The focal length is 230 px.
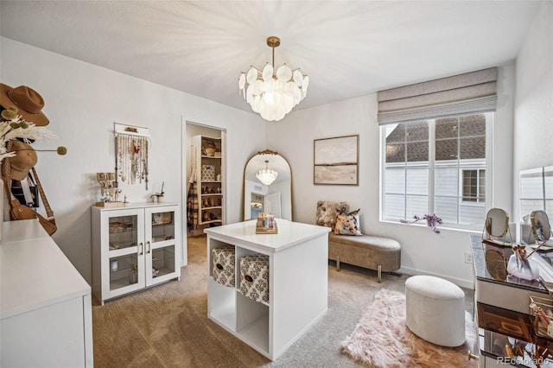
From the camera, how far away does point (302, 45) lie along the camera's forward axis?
7.06 ft

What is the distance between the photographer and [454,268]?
9.23ft

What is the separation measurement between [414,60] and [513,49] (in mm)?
842

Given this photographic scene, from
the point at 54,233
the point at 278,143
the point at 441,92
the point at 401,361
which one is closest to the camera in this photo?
the point at 401,361

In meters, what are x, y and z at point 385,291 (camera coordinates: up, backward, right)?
(-1.22, -2.63, 1.24)

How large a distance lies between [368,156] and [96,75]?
11.8ft

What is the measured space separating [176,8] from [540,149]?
2.82m

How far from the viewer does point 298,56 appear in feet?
7.73

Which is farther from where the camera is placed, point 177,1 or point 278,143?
point 278,143

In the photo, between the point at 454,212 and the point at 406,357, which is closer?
the point at 406,357

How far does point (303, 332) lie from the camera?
1.91 meters

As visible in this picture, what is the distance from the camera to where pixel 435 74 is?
8.97 ft

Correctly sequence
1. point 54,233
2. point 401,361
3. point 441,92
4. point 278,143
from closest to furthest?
point 401,361, point 54,233, point 441,92, point 278,143

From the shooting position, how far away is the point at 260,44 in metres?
2.14

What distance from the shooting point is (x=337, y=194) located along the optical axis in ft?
12.4

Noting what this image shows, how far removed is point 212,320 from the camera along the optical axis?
2070mm

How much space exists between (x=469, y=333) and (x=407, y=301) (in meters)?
0.51

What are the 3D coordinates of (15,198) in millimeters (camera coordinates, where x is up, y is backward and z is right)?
(-121, -1968, -2221)

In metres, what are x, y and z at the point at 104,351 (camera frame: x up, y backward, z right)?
(-1.22, -1.69, -1.25)

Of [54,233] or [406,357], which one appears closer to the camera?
[406,357]

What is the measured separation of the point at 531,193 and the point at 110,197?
150 inches

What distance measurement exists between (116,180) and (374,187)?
341 centimetres

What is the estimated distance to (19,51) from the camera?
2.16 meters
